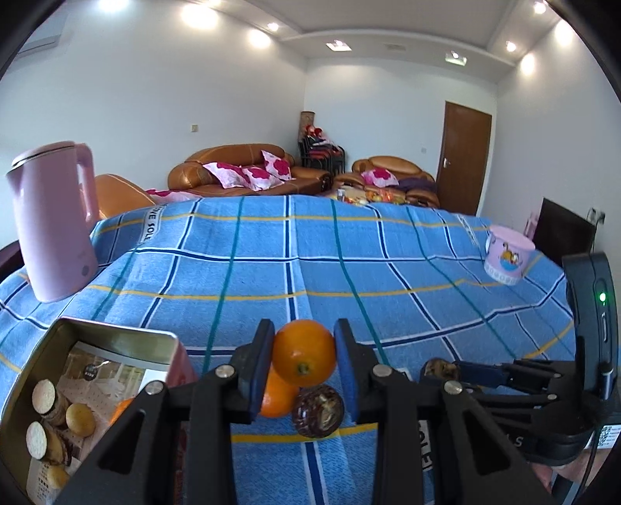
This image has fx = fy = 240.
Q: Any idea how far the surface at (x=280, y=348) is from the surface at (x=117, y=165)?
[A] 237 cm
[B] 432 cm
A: [A]
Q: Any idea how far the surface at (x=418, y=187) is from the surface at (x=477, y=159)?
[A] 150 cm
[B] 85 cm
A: [A]
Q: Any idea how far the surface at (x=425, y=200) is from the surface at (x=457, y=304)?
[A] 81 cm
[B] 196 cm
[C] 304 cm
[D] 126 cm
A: [C]
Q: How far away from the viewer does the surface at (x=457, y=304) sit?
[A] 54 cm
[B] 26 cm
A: [B]
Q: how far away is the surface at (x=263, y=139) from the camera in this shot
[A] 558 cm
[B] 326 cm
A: [B]
